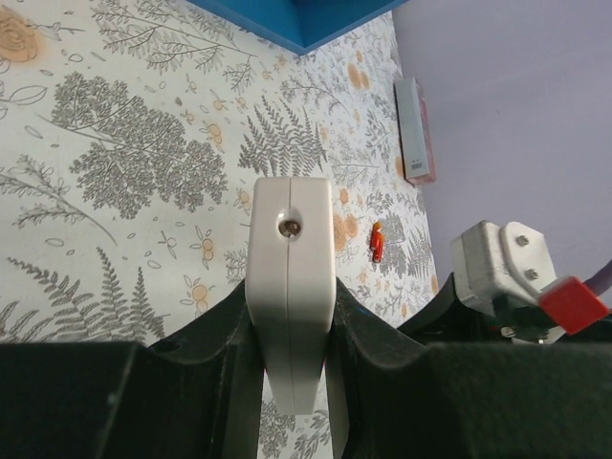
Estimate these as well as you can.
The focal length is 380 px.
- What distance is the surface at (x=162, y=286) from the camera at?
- Looks like 9.6 inches.
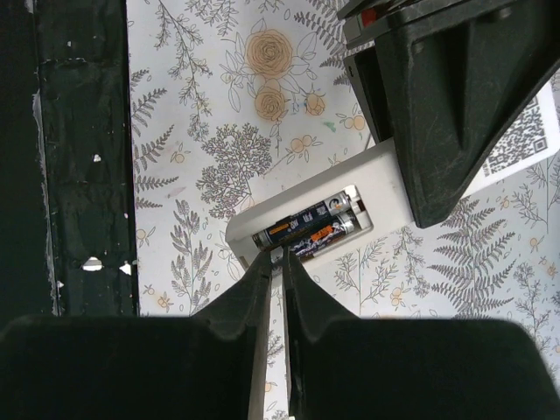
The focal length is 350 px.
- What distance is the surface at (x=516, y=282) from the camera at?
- Looks like 14.3 inches.
